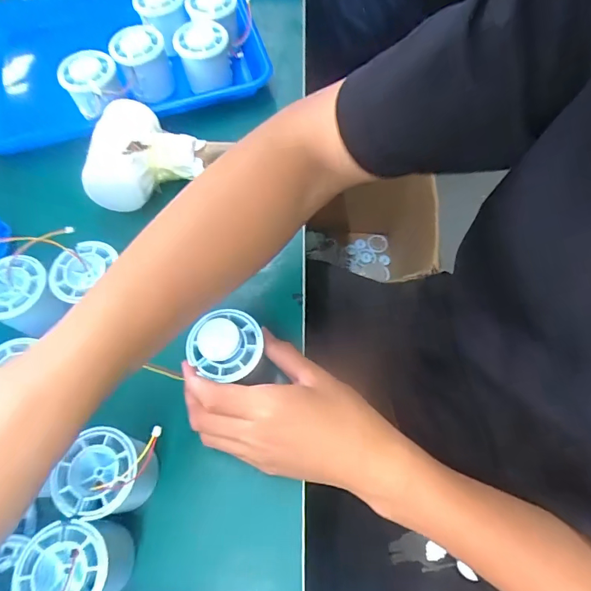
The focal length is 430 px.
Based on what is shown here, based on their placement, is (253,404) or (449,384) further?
(449,384)

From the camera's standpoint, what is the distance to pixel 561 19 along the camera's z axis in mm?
172

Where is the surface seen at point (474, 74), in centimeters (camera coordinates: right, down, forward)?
(8.5, -10.6, 20.4)

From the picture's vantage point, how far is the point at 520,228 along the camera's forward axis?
0.873ft

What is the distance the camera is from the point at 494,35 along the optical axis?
0.617ft

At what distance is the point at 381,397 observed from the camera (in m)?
0.44

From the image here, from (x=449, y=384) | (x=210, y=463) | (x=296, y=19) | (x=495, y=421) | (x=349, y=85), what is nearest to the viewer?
(x=349, y=85)

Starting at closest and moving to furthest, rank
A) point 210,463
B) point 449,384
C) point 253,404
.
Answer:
point 253,404 < point 210,463 < point 449,384

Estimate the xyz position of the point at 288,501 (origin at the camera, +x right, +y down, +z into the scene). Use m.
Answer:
(-0.005, 0.148, 0.312)

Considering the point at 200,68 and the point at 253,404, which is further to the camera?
the point at 200,68

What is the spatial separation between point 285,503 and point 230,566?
5.6 cm

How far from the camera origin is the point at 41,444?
0.20m

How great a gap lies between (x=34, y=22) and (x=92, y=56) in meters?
0.20

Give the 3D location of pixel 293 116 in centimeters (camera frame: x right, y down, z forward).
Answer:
(-0.1, -11.4, 27.1)

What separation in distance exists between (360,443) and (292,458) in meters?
0.05

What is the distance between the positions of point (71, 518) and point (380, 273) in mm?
991

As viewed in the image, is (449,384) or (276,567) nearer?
(276,567)

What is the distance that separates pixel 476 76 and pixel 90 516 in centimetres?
33.2

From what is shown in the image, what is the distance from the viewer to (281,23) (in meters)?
0.53

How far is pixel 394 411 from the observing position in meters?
0.44

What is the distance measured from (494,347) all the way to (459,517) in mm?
137

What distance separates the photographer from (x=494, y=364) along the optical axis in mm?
359

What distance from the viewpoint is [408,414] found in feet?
1.42
